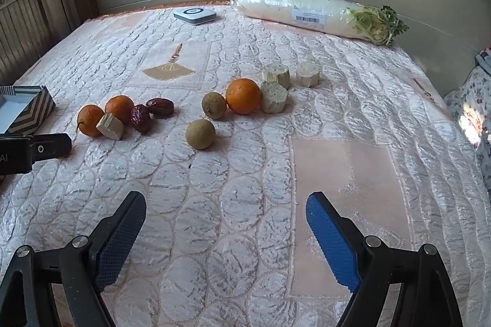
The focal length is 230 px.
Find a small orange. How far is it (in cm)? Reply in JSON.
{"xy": [243, 93], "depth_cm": 20.0}
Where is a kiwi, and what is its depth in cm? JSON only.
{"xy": [201, 133], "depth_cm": 18.2}
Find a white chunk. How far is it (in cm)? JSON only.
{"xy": [110, 126], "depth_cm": 19.0}
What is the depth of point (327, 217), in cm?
8.8
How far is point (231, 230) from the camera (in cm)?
14.2
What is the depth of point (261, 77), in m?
0.262
